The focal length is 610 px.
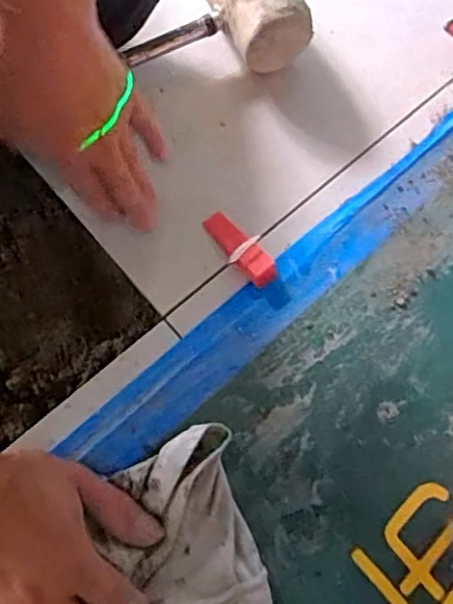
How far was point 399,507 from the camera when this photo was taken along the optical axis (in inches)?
16.47

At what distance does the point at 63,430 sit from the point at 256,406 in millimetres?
134

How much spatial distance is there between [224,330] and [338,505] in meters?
0.14

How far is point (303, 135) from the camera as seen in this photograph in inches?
20.07

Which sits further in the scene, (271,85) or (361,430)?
(271,85)

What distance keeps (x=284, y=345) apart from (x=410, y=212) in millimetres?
154

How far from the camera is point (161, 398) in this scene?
1.431 ft

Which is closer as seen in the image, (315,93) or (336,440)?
(336,440)

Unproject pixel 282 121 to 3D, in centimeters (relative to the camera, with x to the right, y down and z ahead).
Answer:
(4.8, -15.5, 51.2)

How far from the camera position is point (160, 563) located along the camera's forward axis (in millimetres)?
389

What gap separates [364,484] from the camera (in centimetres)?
42.2

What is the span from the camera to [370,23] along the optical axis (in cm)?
55.5

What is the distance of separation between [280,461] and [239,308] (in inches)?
4.39

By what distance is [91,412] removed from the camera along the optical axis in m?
0.43

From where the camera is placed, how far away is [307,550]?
408mm

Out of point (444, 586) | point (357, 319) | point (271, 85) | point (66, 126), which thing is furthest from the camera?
point (271, 85)

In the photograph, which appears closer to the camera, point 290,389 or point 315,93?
point 290,389

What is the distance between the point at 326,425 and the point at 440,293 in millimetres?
137

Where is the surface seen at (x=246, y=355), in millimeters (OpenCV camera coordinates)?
(14, 38, 450)

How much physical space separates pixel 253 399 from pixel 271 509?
7.2 centimetres

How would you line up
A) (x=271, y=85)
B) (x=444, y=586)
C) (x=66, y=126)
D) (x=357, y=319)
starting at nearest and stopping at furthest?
(x=66, y=126)
(x=444, y=586)
(x=357, y=319)
(x=271, y=85)

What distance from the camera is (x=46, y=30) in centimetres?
32.0

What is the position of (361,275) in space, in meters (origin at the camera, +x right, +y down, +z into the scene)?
(0.103, -0.022, 0.471)
